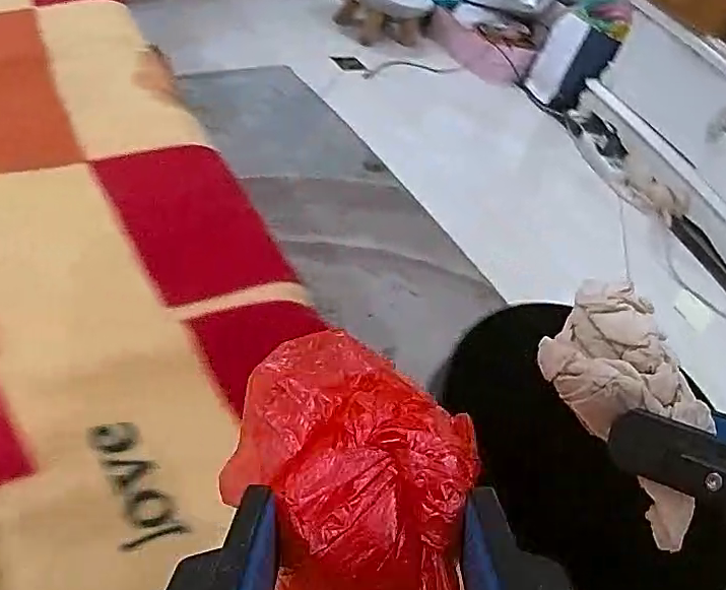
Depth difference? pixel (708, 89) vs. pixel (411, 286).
About 12.8 in further away.
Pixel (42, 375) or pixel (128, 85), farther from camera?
Probably pixel (128, 85).
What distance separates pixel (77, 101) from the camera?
14.5 in.
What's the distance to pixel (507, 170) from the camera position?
The depth is 58.0 in.
